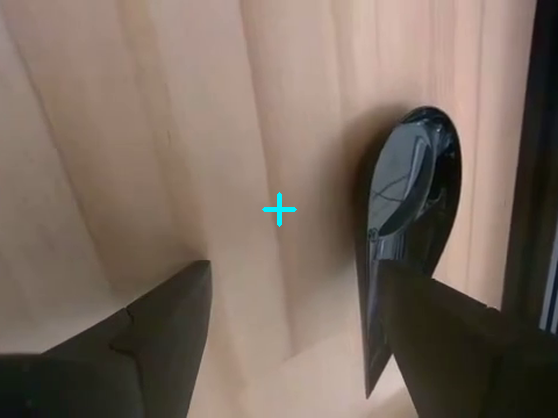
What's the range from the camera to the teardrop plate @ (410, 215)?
It's roughly 132 mm from the lens.
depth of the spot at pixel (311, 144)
112 mm from the camera.
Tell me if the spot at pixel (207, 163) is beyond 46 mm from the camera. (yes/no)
yes
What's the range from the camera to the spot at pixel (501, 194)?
Looks like 179 mm.
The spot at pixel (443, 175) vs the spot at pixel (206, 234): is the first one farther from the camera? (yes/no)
yes
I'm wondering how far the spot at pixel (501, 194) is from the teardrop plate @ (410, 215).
Roughly 76 mm.
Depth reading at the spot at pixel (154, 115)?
I'd estimate 86 mm.
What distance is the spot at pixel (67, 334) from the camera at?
89 mm, roughly.
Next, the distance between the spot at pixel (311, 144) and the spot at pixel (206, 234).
Around 41 mm.
